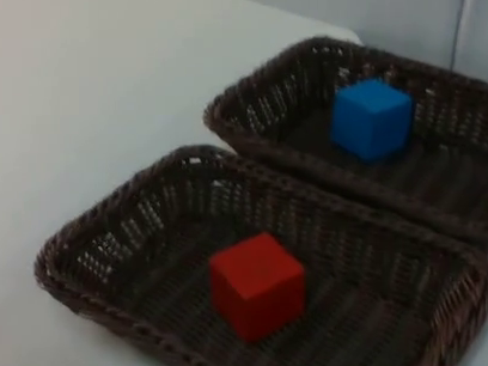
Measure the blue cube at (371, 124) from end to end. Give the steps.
True span ≈ 7.6 cm
Endpoints: (366, 162), (377, 80)
Span in pixels = √((377 − 366)² + (162 − 80)²) = 83 px
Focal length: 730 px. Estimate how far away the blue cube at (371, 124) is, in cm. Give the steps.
Depth = focal length × true span ÷ span in pixels = 730 × 7.6 ÷ 83 = 66.8 cm
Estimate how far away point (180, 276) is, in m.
0.563
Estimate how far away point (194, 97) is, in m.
0.785
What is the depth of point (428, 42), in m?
0.829
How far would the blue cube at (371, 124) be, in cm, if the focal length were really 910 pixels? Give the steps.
Depth = focal length × true span ÷ span in pixels = 910 × 7.6 ÷ 83 = 83.3 cm
